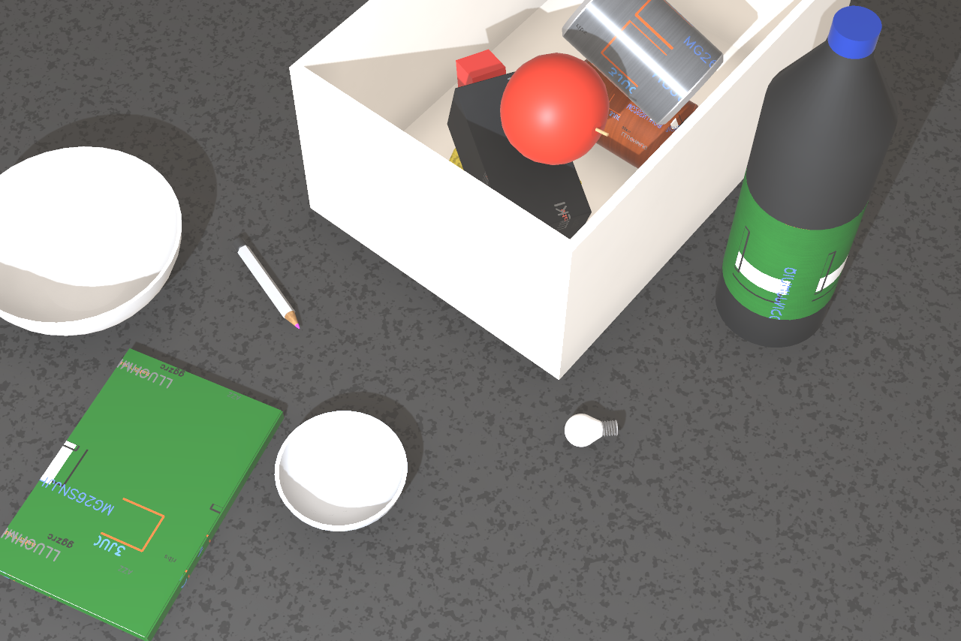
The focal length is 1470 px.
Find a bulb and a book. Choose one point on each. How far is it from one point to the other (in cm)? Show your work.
Bulb: pixel (588, 429), depth: about 108.0 cm
Book: pixel (137, 494), depth: about 106.2 cm
Offset in the image plane: about 33.1 cm
Depth offset = 108.0 - 106.2 = 1.8 cm
Distance = sqrt(offset in the image plane^2 + depth offset^2) = sqrt(33.1^2 + 1.8^2) = 33.1 cm
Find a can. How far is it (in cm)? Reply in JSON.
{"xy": [644, 52], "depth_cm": 111.2}
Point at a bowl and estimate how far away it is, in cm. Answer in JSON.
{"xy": [83, 239], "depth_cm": 119.2}
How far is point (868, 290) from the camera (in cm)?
117.6
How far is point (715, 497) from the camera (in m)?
1.076
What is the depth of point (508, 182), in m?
1.102
